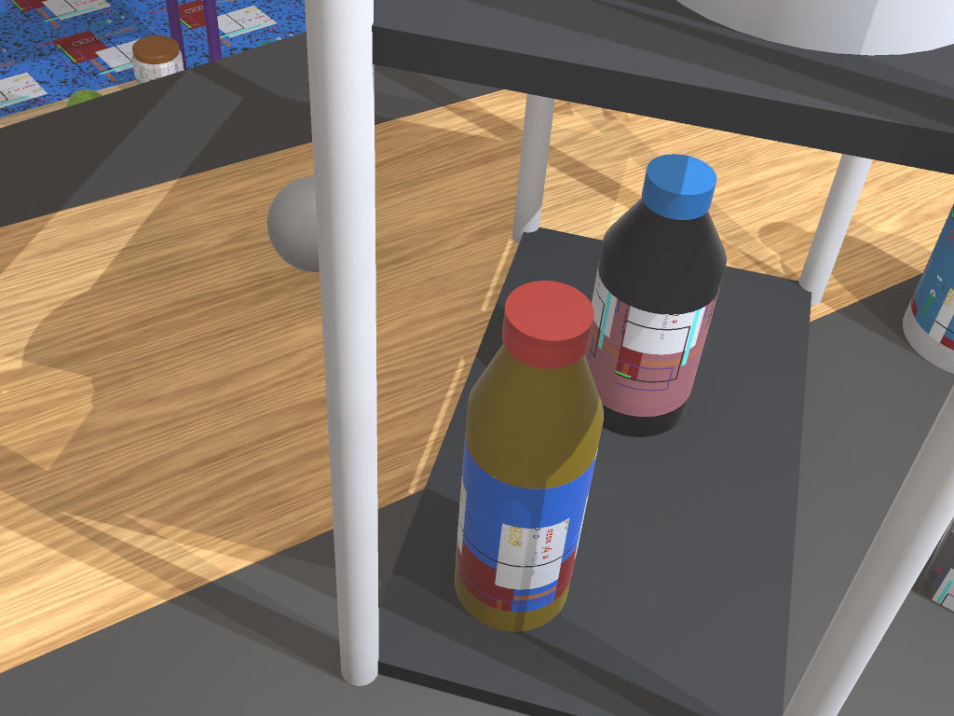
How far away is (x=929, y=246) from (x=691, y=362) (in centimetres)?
25.6

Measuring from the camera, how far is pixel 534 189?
635 millimetres

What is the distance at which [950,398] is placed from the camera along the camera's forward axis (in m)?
0.281

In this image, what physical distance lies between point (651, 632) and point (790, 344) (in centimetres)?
20.6

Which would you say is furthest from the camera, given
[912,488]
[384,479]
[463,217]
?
[463,217]

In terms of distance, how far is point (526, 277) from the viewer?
2.056 feet

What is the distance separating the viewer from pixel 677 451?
0.539 meters

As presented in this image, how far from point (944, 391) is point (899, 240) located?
132 mm

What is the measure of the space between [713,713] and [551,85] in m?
0.289

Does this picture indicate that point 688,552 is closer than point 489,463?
No

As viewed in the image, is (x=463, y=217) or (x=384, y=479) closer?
(x=384, y=479)

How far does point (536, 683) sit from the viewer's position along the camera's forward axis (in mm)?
445

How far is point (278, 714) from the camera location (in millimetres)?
440

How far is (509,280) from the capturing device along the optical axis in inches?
24.57

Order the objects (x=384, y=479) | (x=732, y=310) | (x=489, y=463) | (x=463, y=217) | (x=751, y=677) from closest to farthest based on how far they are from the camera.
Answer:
(x=489, y=463) → (x=751, y=677) → (x=384, y=479) → (x=732, y=310) → (x=463, y=217)

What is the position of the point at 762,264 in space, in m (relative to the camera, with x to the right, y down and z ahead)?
(0.172, -0.056, 0.664)

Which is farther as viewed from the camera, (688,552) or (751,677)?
(688,552)

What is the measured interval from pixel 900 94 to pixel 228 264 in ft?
1.499

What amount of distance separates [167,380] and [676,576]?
274 mm

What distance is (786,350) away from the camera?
0.596 meters

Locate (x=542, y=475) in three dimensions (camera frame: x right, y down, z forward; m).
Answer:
(0.023, 0.041, 0.390)

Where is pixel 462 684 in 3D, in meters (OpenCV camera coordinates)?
(-0.006, 0.131, 0.443)

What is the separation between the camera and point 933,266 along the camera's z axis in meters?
0.594
